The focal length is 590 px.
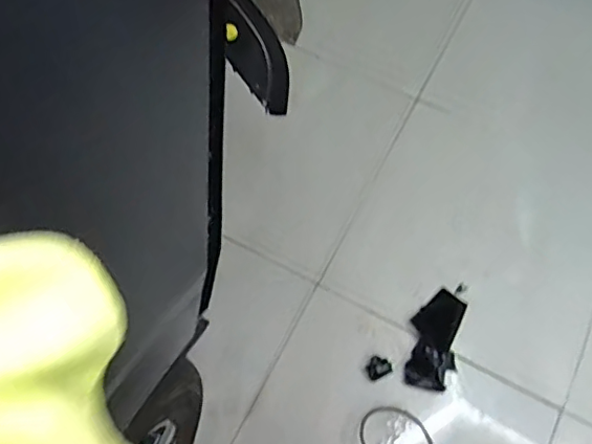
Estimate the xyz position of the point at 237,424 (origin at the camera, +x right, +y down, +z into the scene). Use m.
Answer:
(-0.128, 0.443, 1.283)

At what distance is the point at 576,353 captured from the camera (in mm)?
1397

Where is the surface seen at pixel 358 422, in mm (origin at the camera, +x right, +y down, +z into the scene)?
(138, 440, 1296)

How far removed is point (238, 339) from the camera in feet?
4.35

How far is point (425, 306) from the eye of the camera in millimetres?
1360

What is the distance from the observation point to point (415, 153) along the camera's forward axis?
5.458 ft

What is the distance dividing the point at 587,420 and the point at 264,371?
70.1 cm

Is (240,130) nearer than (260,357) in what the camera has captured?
No

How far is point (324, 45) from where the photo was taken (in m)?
1.69

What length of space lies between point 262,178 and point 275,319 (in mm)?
408

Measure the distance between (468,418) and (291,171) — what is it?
0.71 m

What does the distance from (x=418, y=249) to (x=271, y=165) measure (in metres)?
0.44

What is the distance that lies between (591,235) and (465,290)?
0.46 metres

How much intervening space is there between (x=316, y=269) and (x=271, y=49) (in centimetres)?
70.8

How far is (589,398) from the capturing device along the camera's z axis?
1.32 m

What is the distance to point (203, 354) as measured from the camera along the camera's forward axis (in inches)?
51.46

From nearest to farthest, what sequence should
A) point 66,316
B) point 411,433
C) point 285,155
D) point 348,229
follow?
point 66,316 < point 411,433 < point 348,229 < point 285,155

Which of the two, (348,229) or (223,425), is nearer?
(223,425)

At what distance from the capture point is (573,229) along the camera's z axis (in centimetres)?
157.9

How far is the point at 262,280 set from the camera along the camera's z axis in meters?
1.36

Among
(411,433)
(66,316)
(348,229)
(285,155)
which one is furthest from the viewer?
(285,155)

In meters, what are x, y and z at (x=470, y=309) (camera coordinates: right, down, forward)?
(0.401, 0.201, 1.367)

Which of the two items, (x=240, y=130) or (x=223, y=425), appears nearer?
(x=223, y=425)
